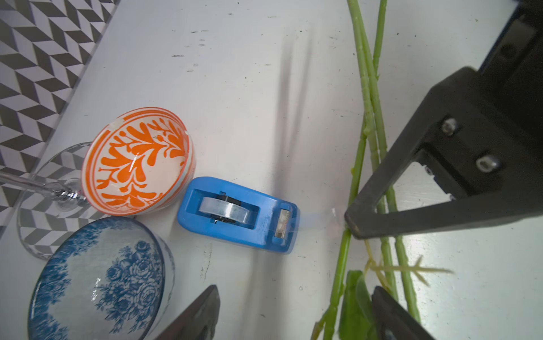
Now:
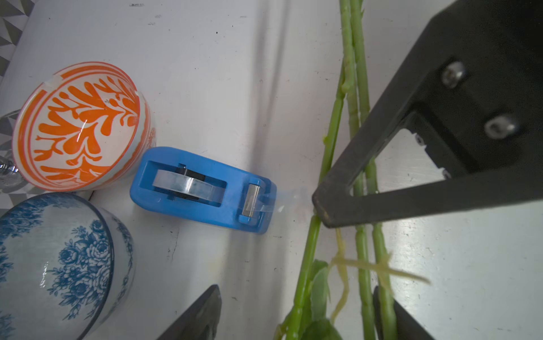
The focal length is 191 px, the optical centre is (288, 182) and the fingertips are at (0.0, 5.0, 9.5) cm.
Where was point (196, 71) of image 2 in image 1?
[228, 110]
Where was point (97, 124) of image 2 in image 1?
[145, 156]
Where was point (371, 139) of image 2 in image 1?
[390, 171]
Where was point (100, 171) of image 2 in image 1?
[146, 197]
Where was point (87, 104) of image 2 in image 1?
[139, 140]
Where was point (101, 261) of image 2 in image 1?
[142, 278]
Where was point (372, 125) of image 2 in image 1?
[390, 160]
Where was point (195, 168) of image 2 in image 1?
[233, 195]
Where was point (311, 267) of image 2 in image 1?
[346, 275]
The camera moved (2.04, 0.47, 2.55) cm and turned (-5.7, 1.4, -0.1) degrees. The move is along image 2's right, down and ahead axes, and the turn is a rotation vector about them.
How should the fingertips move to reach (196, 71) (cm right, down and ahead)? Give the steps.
In image 1: (228, 110)
Lens distortion: small
With the camera's turn undone = (228, 110) rotated by (5.7, -1.4, 0.1) degrees = (220, 87)
Parallax in x = 220 - 196 = 24 px
Pixels from centre = 220 - 288 = -68 px
Depth = (focal length × move right - pixels from centre × move ahead) / parallax = (191 × 2.04 - (-68) × 2.55) / 24 = (389.64 - (-173.4)) / 24 = 563.04 / 24 = 23.5 cm
Right of the camera ≈ -11.4 cm
Down from the camera ≈ -12.9 cm
From the fingertips = (right, down, depth) - fingertips = (-11.4, -12.9, 23.5) - (0.0, 5.0, 9.5) = (-11.4, -17.9, 14.0) cm
Between the fingers? no
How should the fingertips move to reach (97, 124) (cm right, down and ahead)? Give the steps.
In image 1: (145, 156)
Lens distortion: small
With the camera's turn undone = (145, 156) rotated by (5.7, -1.4, 0.1) degrees = (135, 135)
Parallax in x = 135 - 97 = 38 px
Pixels from centre = 135 - 288 = -153 px
Depth = (focal length × move right - pixels from centre × move ahead) / parallax = (191 × 2.04 - (-153) × 2.55) / 38 = (389.64 - (-390.15)) / 38 = 779.79 / 38 = 20.5 cm
Right of the camera ≈ -20.6 cm
Down from the camera ≈ -5.9 cm
From the fingertips = (right, down, depth) - fingertips = (-20.6, -5.9, 20.5) - (0.0, 5.0, 9.5) = (-20.6, -10.9, 11.0) cm
Between the fingers? no
